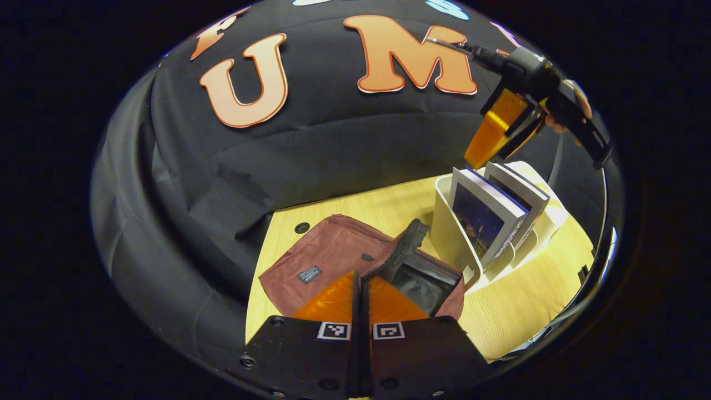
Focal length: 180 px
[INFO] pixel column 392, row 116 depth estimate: 44cm
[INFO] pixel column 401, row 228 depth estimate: 51cm
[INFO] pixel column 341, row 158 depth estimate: 52cm
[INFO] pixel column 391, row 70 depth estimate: 33cm
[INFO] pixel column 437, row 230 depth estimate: 40cm
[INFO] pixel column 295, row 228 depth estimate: 58cm
